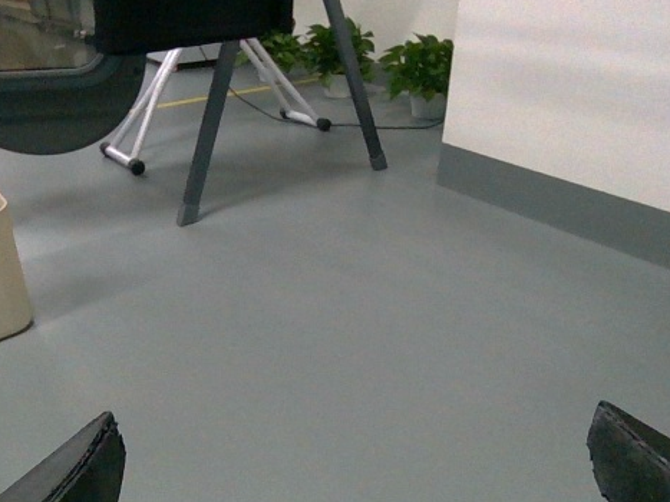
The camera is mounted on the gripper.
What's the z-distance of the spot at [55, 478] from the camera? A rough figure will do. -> I'd say 0.07 metres.
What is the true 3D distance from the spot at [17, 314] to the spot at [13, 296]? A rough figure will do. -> Just about 0.04 metres.
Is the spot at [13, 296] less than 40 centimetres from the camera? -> no
